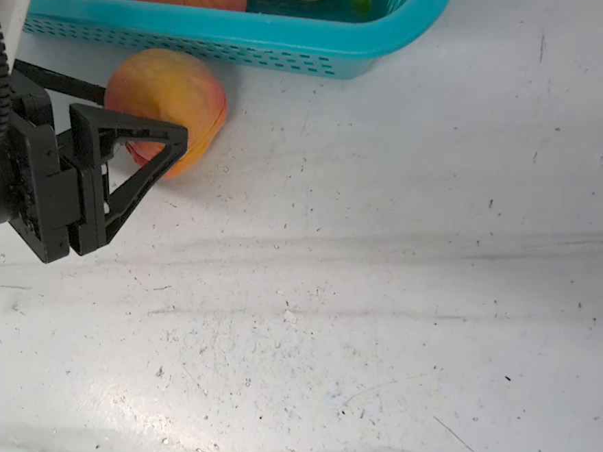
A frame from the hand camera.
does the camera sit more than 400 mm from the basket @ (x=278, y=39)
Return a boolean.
False

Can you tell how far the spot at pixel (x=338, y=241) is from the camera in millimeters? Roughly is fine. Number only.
296

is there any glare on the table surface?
Yes, there's a bright reflection near the bottom left of the table.

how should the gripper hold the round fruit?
Close on it gently with light force so the skin doesn't bruise.

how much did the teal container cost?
Can't tell from a photo.

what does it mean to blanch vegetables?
Boil briefly, then chill in ice water.

